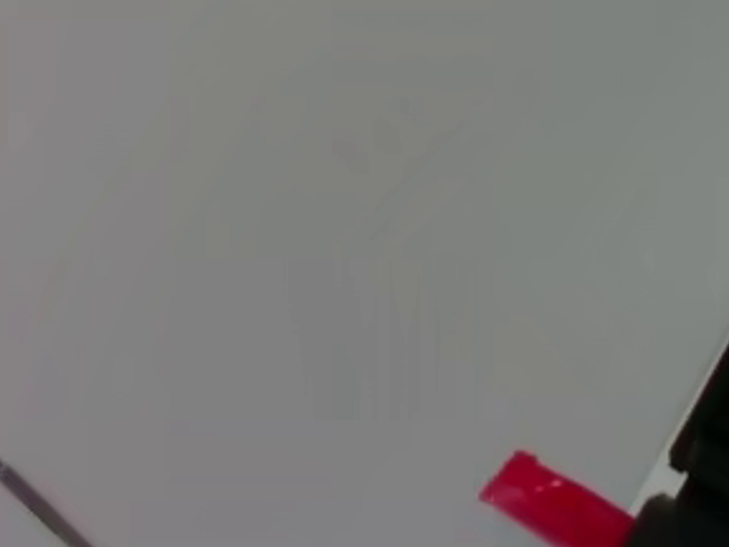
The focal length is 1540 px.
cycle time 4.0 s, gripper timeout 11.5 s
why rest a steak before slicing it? So it keeps more juice
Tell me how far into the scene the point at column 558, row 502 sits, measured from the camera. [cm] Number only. 20.6
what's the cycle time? 4.0 s
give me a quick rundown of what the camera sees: Most of the view is a plain, blurry grey surface. A shiny red strip sticks in near the bottom right next to a dark part at the edge, and a thin dark bar-like piece shows at the bottom left corner.
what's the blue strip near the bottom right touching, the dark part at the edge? Yes, but the strip is red
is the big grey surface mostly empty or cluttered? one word Empty
